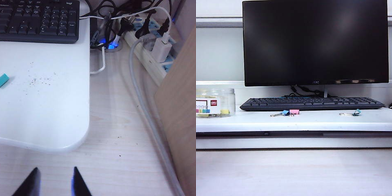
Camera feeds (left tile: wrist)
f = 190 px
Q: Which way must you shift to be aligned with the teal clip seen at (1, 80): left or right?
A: I'm going with left.
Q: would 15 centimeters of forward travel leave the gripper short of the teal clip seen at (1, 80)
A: yes
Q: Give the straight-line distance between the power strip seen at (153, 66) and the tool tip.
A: Looks like 372 millimeters.
